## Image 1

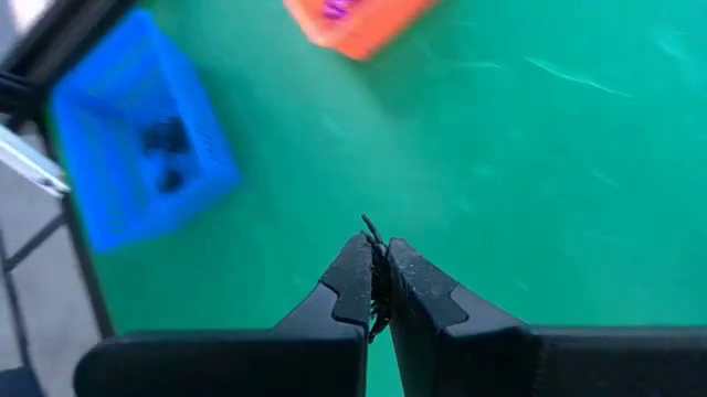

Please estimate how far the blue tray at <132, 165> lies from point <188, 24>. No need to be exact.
5 in.
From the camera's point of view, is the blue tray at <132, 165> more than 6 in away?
Yes.
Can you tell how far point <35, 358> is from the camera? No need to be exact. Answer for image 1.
57 in.
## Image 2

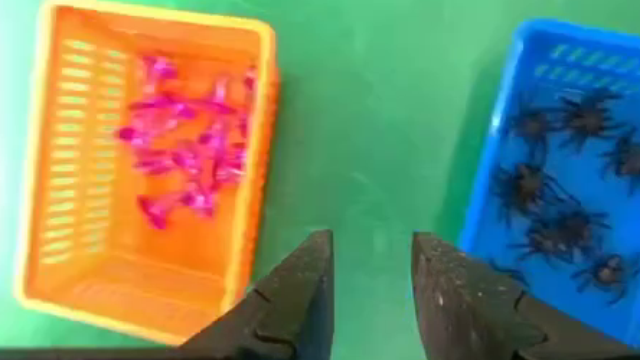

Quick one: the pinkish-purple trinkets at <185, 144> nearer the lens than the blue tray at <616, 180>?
No.
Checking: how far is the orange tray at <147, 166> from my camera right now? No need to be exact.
11 in.
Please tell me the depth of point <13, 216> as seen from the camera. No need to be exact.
12 in.
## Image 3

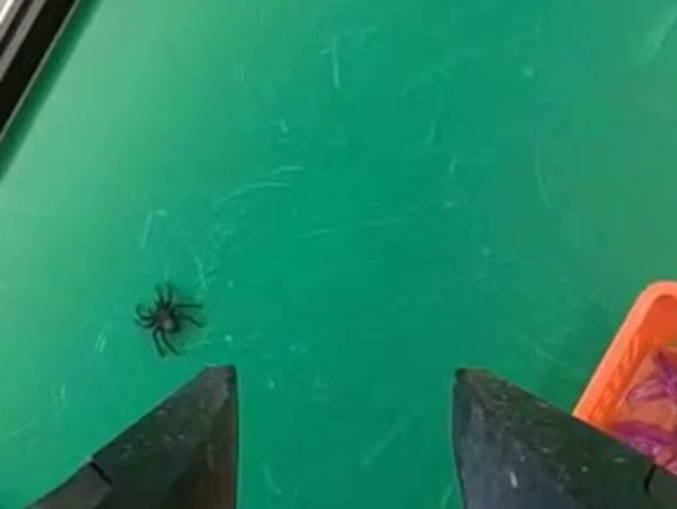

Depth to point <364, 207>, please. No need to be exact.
13 in.
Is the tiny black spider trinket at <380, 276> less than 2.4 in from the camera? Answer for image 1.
No.
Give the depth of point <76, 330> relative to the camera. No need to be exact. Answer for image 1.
53 in.
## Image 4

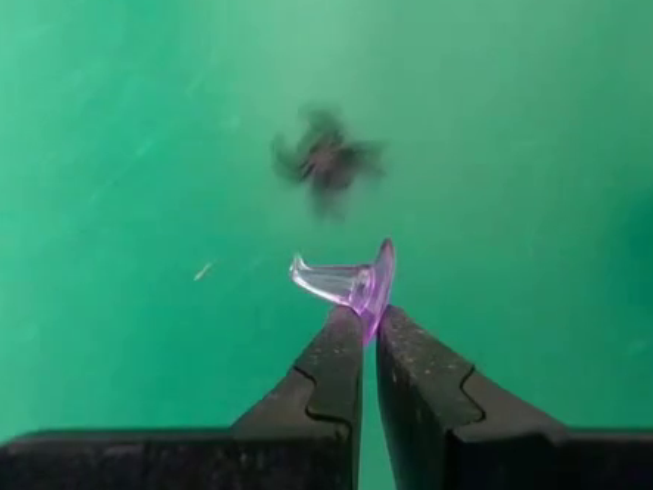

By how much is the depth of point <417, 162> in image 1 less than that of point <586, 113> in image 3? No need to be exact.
4 in.
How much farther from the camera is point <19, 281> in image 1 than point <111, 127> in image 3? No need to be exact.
46 in.
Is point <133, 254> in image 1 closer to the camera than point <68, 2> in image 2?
No.
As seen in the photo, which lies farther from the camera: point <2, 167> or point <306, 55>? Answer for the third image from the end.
Point <2, 167>.
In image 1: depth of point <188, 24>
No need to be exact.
13 in.
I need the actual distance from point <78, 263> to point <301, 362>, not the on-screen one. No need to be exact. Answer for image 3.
5 in.
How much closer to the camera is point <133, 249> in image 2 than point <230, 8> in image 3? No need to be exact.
4 in.
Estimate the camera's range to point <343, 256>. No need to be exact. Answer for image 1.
4 in.
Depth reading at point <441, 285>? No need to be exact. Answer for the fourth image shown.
6 in.
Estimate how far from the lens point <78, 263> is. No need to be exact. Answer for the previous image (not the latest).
14 in.
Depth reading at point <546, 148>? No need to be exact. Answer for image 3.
13 in.
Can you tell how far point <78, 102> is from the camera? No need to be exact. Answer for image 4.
6 in.
